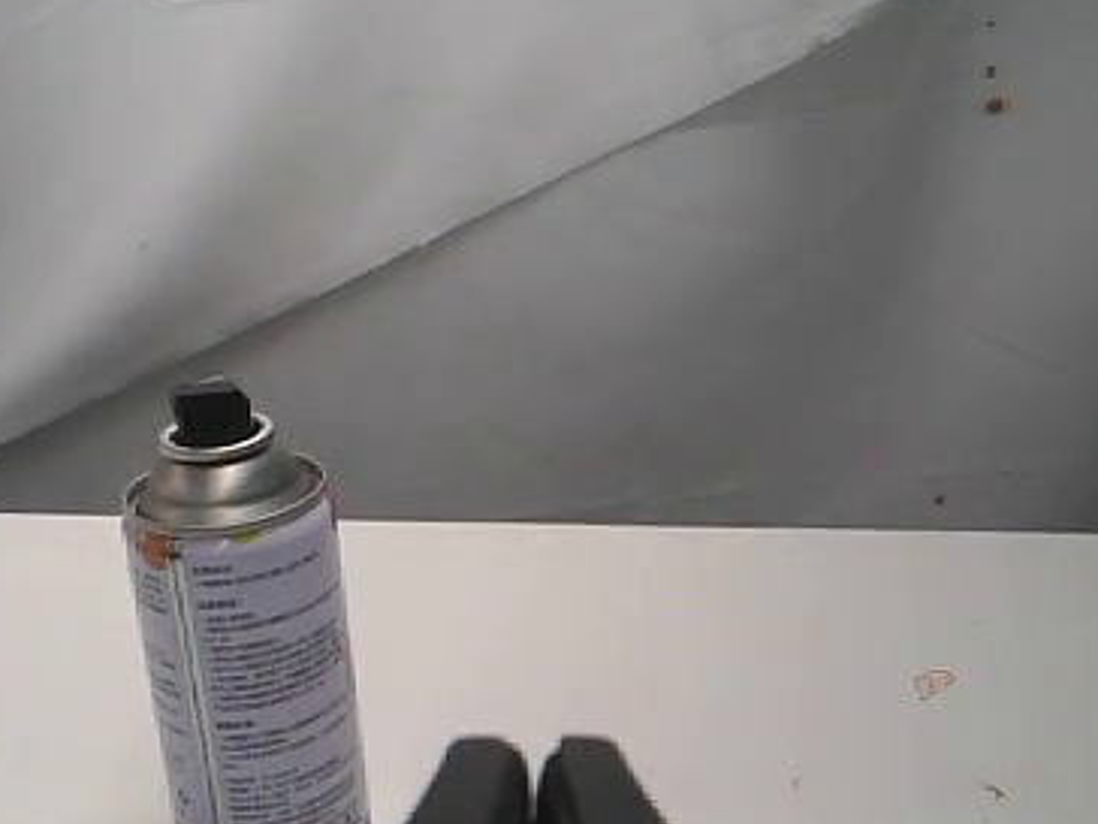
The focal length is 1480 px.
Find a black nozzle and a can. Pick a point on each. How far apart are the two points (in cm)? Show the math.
Black nozzle: pixel (215, 418), depth ≈ 43.6 cm
Can: pixel (227, 520), depth ≈ 42.3 cm
Gap across the image ≈ 3.1 cm
Depth gap = 43.6 − 42.3 = 1.3 cm
Distance = √(gap across the image² + depth gap²) = √(3.1² + 1.3²) = 3.4 cm
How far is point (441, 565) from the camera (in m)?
0.712
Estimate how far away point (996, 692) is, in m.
0.578
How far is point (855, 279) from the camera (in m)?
1.003
